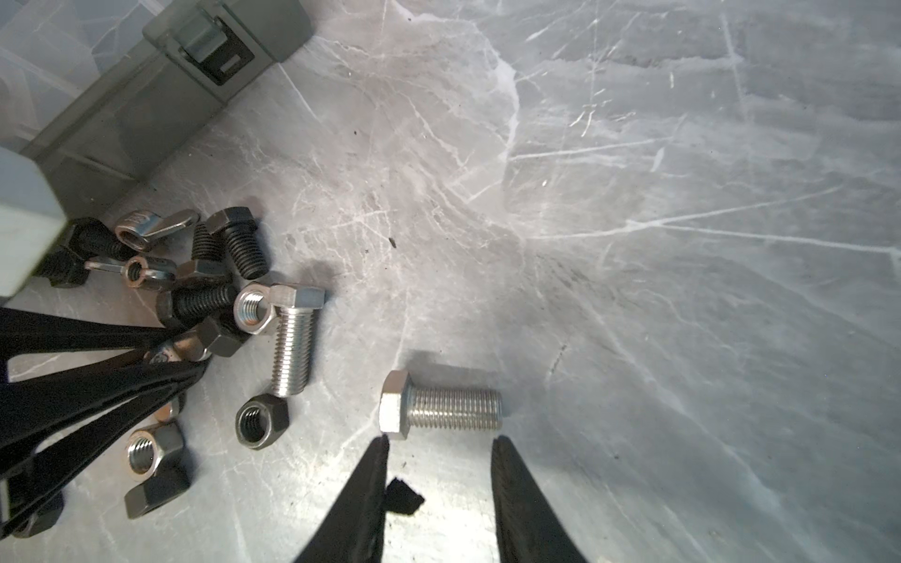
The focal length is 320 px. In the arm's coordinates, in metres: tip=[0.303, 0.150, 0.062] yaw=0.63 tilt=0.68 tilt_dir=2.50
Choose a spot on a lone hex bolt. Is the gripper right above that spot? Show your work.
Lone hex bolt: pixel (441, 407)
Spot straight below the gripper: (456, 422)
Gap right in the image ≈ -0.006 m
Gap up in the image ≈ 0.006 m
Image right, in the arm's axes = (cos(yaw), sin(yaw)) = (cos(0.63), sin(0.63)) = (0.808, 0.589)
Image up, in the arm's axes = (-sin(yaw), cos(yaw)) = (-0.589, 0.808)
Move = gap right × image right + gap up × image up = -0.006 × (0.808, 0.589) + 0.006 × (-0.589, 0.808) = (-0.008, 0.001) m
Target = tip + move = (0.303, 0.150) + (-0.008, 0.001) = (0.295, 0.151) m
Length of the move = √((-0.008)² + 0.001²) = 0.008 m
Lined up (within 0.02 m)? 0.008 < 0.02, so yes
